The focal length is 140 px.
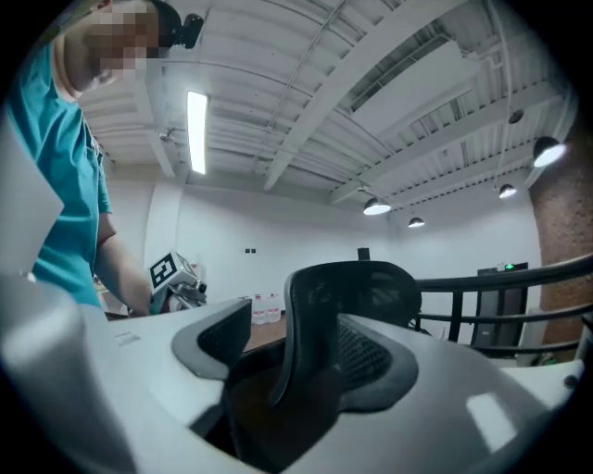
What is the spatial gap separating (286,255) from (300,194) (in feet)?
5.316

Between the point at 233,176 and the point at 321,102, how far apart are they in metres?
2.517

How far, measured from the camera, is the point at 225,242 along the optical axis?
2.832 metres

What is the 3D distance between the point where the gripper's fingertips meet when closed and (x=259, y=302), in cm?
296.6

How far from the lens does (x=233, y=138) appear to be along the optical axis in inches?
89.29

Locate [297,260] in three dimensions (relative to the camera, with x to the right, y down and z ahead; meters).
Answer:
(0.078, 0.730, 3.303)

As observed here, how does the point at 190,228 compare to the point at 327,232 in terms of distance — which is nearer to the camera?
the point at 190,228

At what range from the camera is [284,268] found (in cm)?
316.8

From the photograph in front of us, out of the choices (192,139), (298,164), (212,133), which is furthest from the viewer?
(298,164)

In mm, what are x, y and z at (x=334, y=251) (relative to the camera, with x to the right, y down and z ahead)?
(1053, 572, 3662)

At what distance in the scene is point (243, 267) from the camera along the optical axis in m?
2.863

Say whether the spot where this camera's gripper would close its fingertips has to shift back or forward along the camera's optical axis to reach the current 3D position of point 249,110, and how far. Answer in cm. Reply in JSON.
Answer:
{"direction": "forward", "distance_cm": 169.9}

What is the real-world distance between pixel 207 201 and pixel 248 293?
2.222m

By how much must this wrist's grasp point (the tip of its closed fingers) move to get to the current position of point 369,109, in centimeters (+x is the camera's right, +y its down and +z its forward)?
(117.2, -193.4, 153.9)

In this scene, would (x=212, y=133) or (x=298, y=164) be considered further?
(x=298, y=164)

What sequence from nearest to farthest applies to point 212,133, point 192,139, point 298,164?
point 192,139 → point 212,133 → point 298,164

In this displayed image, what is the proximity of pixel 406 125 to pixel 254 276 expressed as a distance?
166.70 inches

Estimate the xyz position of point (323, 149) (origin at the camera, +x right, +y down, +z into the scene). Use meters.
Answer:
(0.598, -1.650, 2.628)

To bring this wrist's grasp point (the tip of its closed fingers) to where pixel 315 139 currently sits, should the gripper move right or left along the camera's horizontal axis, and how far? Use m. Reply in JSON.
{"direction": "right", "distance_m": 0.404}

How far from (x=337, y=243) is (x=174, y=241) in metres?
3.876

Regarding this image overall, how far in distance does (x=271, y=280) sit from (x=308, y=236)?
1380mm

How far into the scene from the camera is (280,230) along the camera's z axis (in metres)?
3.299

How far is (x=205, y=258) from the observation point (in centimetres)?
261.8

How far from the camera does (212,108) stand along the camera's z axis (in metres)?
1.655

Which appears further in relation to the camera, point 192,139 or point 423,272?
point 423,272

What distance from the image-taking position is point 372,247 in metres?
4.112

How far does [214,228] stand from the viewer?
280.2cm
